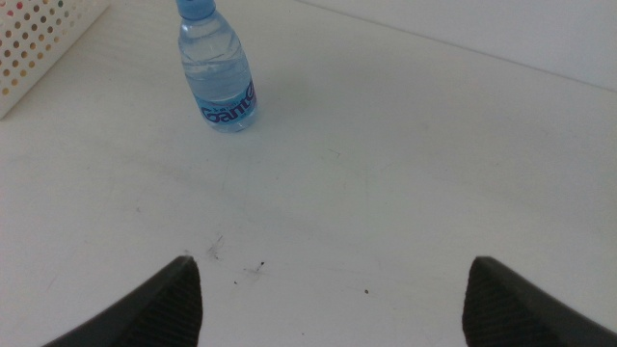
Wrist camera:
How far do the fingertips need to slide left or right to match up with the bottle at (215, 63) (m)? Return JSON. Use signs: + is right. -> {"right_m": -0.095}
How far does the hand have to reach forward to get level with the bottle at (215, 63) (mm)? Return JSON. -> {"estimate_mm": 323}
